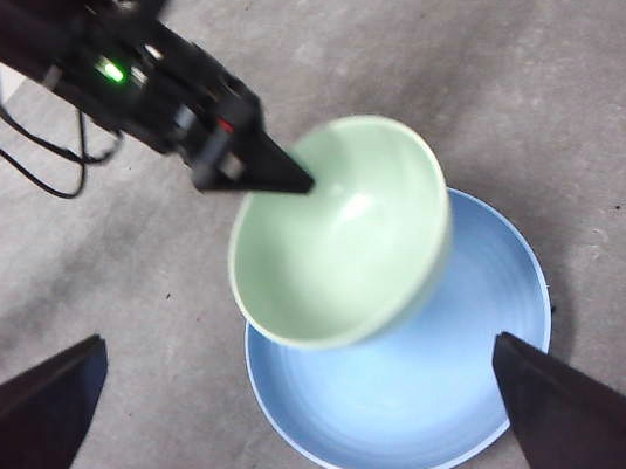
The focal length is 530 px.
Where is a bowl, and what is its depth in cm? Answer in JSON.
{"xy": [343, 232], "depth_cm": 34.6}
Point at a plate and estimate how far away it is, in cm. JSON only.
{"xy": [431, 402], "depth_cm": 32.0}
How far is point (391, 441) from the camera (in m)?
0.317
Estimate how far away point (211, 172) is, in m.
0.300
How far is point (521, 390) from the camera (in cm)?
10.7
